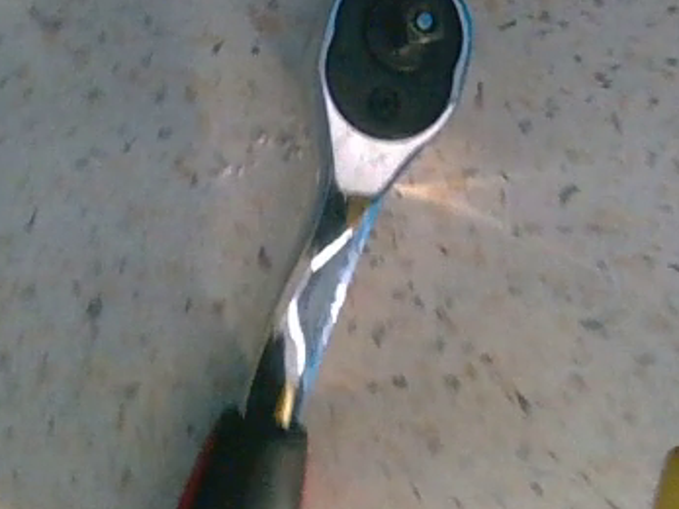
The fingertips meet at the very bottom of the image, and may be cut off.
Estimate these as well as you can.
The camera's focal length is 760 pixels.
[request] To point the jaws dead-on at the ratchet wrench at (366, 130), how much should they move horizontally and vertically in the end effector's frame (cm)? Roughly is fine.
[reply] Right: 1 centimeter / up: 3 centimeters
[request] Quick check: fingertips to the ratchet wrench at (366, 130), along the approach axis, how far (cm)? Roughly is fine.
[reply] About 5 centimeters
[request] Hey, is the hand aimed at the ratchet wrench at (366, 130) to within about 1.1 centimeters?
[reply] No
